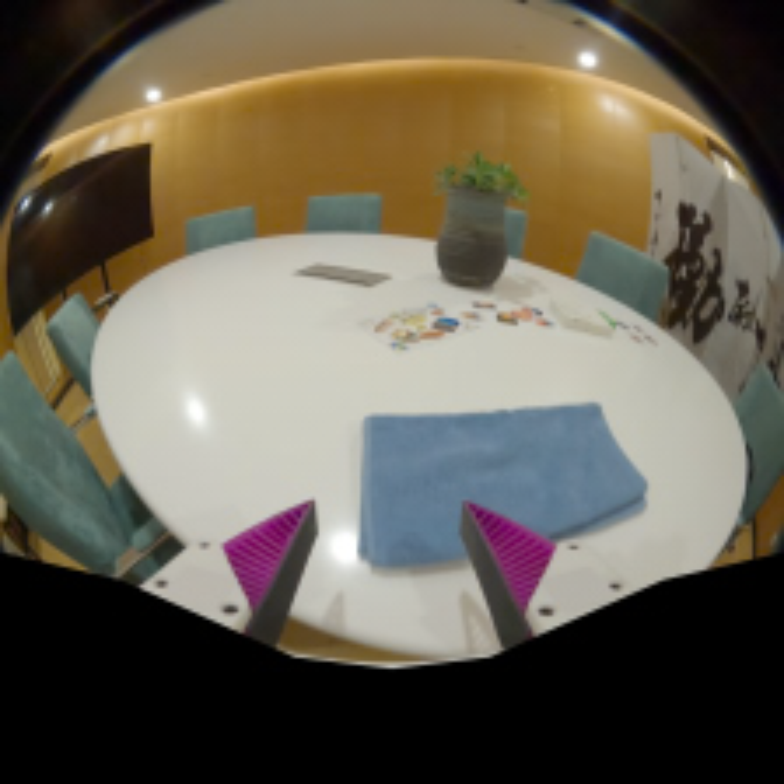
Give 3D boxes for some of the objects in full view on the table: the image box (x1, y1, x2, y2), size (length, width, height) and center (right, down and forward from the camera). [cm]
- blue towel: [360, 402, 648, 567]; [33.9, 17.5, 2.0]; [14.0, 9.0, 30.8] cm

